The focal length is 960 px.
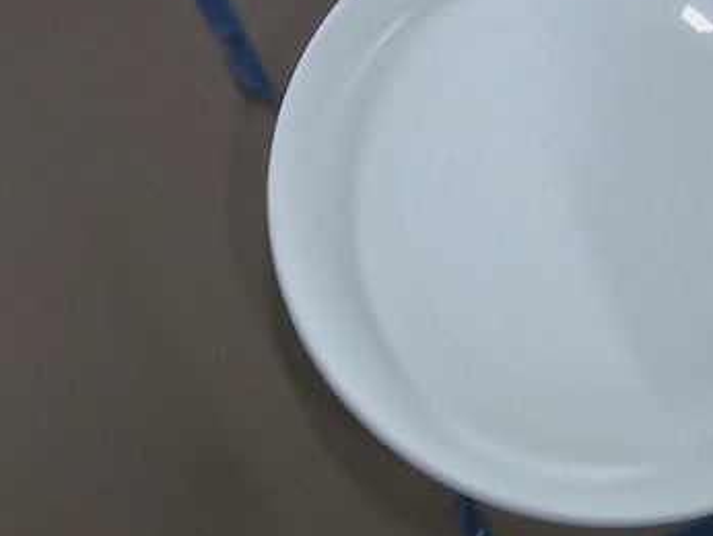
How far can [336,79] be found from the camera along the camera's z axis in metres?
0.276

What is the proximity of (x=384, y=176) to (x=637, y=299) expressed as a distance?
0.267ft

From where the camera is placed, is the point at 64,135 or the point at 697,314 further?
the point at 64,135

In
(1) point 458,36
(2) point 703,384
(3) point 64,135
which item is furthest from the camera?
(3) point 64,135

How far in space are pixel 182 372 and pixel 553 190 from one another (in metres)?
0.122

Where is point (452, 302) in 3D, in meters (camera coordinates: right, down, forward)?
(0.028, 0.010, 0.274)

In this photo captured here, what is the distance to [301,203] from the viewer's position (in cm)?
27.5

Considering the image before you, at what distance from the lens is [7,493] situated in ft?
0.954

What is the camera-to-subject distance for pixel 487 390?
0.269m

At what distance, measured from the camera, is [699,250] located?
26.7cm

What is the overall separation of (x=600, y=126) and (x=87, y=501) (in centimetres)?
18.6

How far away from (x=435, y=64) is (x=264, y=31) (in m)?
0.055

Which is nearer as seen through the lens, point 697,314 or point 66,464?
point 697,314

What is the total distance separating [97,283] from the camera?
0.966 ft

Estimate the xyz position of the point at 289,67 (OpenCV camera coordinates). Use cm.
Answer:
(-2.0, -6.1, 29.5)

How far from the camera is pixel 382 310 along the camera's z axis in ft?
0.902

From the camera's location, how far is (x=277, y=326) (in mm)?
286

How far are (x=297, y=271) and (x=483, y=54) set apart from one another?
0.084 metres

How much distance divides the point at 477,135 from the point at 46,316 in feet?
0.460

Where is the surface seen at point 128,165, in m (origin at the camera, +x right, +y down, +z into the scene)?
(-0.069, -0.031, 0.297)

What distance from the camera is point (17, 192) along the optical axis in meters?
0.301

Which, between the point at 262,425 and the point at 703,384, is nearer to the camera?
the point at 703,384

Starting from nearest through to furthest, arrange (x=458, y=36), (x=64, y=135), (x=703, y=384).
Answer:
(x=703, y=384)
(x=458, y=36)
(x=64, y=135)
